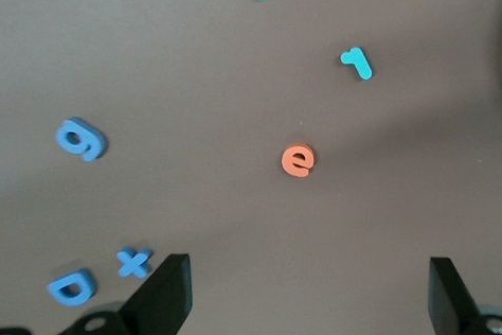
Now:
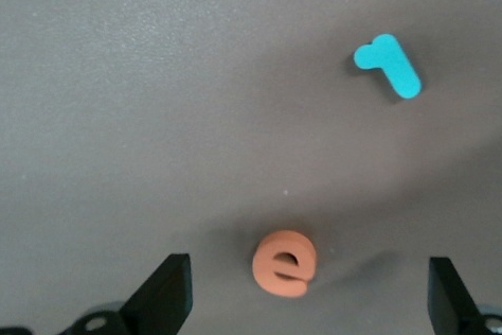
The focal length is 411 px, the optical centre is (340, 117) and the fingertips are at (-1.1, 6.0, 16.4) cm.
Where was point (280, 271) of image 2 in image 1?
[296, 163]
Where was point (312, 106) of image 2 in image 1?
[318, 81]
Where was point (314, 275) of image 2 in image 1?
[313, 166]
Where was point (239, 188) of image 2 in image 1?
[277, 119]
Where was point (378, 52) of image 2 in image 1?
[352, 56]
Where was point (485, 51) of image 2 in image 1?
[405, 57]
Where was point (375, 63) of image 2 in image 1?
[350, 61]
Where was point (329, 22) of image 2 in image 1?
[329, 40]
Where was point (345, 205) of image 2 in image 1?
[331, 131]
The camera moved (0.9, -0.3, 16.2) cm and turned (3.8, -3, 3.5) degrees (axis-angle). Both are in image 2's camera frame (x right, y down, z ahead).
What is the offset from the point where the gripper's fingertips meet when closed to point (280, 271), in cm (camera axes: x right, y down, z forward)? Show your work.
Same point in image 1: (296, 163)
Lens distortion: small
With the camera's turn undone = (296, 163) rotated by (-3.8, 3, -3.5) degrees = (321, 193)
Shift in y = 193 - 271 = -78 px
Pixels from centre = 193 - 117 = 76 px
Depth = (focal length × move down - pixels from centre × move ahead) / shift = (411 × (-0.3) - 76 × 16.2) / (-78) = (-123.3 - 1231.2) / (-78) = -1354.5 / (-78) = 17.4 cm
Right of the camera = (x - centre x) × depth / focal length = (280 - 340) × 17.4 / 411 = -2.5 cm
Down from the camera = (y - centre y) × depth / focal length = (271 - 117) × 17.4 / 411 = 6.5 cm
Offset = (right, down, depth) - fingertips = (-2.5, 6.5, 17.4) - (-1.1, 6.0, 16.4) = (-1.4, 0.5, 1.0) cm
Between the fingers? maybe
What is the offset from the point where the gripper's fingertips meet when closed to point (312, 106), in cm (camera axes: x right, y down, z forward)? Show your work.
Same point in image 1: (318, 81)
Lens distortion: small
With the camera's turn undone = (318, 81) rotated by (-3.8, 3, -3.5) degrees = (338, 109)
Shift in x = 338 - 312 = 26 px
Pixels from centre = 338 - 340 = -2 px
Depth = (focal length × move right - pixels from centre × move ahead) / shift = (411 × 0.9 - (-2) × 16.2) / 26 = (369.9 - (-32.4)) / 26 = 402.3 / 26 = 15.5 cm
Right of the camera = (x - centre x) × depth / focal length = (312 - 340) × 15.5 / 411 = -1.1 cm
Down from the camera = (y - centre y) × depth / focal length = (106 - 117) × 15.5 / 411 = -0.4 cm
Offset = (right, down, depth) - fingertips = (-1.1, -0.4, 15.5) - (-1.1, 6.0, 16.4) = (0.0, -6.4, -0.9) cm
Between the fingers? no
